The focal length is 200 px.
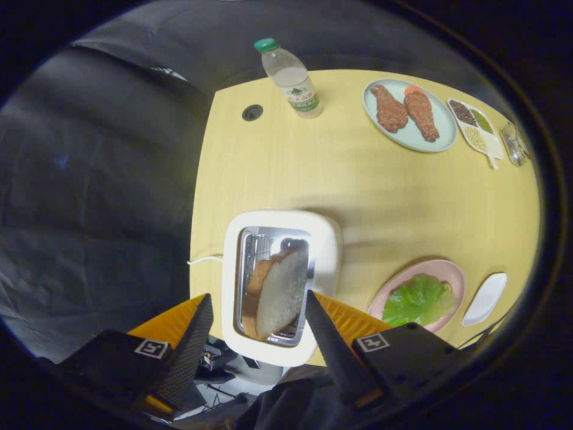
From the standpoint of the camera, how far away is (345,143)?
0.347 m

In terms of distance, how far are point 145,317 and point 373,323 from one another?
86.4 centimetres

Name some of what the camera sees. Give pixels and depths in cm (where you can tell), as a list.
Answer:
- small white tray (484, 297)
- white toaster (327, 245): 17.9 cm
- glass (516, 144)
- yellow table (338, 173): 34.8 cm
- green cap (266, 45)
- pink plate (450, 275)

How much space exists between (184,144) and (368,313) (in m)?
0.825

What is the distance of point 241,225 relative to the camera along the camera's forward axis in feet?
0.695

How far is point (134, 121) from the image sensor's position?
16.60 inches

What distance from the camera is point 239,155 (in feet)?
1.392

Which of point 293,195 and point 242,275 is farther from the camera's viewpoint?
point 293,195

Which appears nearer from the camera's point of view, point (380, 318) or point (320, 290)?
point (320, 290)

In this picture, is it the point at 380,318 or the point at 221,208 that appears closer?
the point at 380,318

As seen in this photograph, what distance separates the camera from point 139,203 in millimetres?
533

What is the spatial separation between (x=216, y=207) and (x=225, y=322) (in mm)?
298

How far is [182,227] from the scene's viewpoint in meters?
0.716

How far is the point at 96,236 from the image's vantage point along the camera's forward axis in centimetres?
38.5

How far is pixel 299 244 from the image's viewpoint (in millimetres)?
194

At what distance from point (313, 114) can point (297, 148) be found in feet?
0.308

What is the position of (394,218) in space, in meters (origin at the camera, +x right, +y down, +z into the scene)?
(0.190, 0.006, 0.307)

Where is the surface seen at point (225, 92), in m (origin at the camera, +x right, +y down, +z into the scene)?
(-0.170, -0.442, 0.476)
